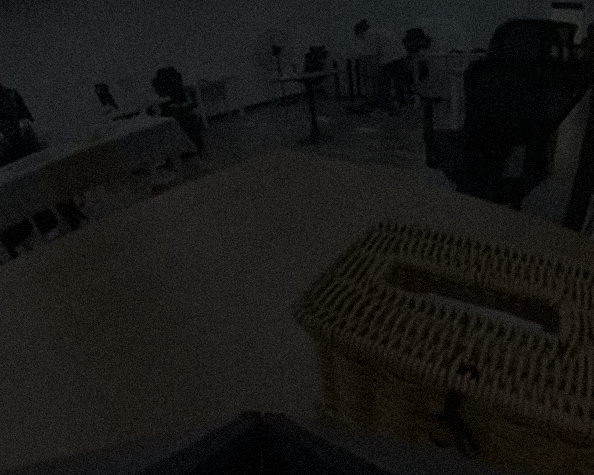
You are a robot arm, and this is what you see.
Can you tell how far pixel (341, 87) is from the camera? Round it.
Roughly 21 feet.
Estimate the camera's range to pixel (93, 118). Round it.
Maybe 15 feet.
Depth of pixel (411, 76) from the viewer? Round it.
I'd estimate 16 feet.
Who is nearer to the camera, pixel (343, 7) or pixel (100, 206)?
I'd say pixel (100, 206).
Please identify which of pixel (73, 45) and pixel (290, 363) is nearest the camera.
Pixel (290, 363) is closer.
